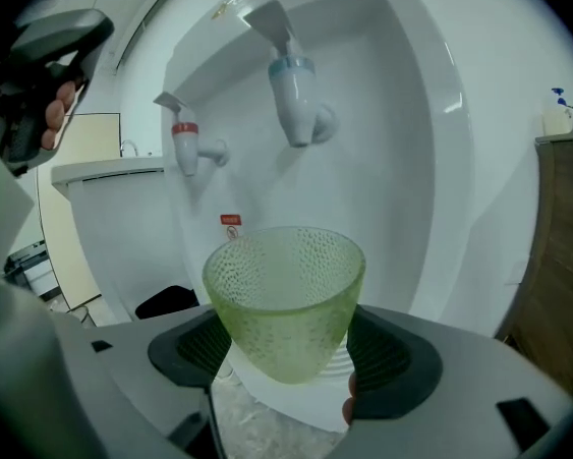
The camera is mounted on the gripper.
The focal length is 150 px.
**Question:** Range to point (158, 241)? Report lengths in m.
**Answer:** 0.567 m

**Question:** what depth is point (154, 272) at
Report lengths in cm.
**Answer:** 54.4 cm

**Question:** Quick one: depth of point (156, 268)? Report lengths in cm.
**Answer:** 55.4 cm

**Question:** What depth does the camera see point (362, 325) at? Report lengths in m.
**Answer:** 0.067 m

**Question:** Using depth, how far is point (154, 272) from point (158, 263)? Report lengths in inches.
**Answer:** 1.8 in

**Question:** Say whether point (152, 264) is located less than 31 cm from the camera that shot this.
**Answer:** no

